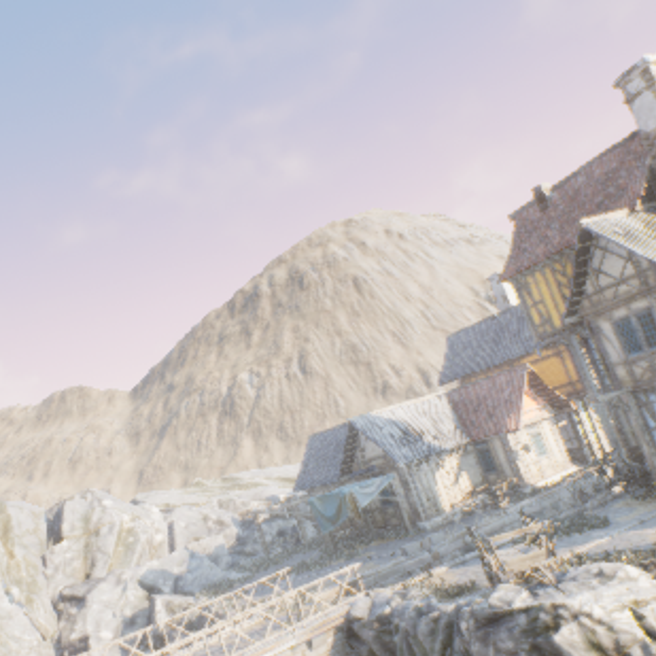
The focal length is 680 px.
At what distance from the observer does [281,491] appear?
52107mm

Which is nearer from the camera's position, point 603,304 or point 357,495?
point 603,304

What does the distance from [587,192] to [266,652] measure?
21.6 metres

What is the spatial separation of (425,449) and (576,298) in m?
12.1

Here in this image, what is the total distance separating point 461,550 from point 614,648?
13.8m

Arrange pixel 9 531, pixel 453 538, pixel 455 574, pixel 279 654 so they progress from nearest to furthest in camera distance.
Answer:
pixel 279 654, pixel 455 574, pixel 453 538, pixel 9 531

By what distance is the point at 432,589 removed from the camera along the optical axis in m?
22.0

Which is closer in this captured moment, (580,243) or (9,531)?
(580,243)

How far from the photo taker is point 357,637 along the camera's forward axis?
21433 mm

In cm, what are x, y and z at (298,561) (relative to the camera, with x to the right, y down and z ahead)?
(-180, 1284, 3619)

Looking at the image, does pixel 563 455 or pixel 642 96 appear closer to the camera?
pixel 642 96

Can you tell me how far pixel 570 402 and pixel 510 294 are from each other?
343 inches

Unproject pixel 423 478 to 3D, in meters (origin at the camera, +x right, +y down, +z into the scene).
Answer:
(4.55, 7.91, 35.60)

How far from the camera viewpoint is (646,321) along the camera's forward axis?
83.3ft

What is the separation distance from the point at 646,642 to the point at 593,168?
19914 millimetres

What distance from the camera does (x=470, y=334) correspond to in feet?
152

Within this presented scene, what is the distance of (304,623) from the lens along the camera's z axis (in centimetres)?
2085

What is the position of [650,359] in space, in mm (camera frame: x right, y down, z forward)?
(10538, 1312, 25481)

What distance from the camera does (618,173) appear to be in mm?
28692

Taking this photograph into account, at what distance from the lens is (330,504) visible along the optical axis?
34162 mm

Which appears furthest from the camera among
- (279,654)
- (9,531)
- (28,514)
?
(28,514)

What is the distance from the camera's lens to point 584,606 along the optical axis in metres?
16.4

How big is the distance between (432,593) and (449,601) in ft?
3.28
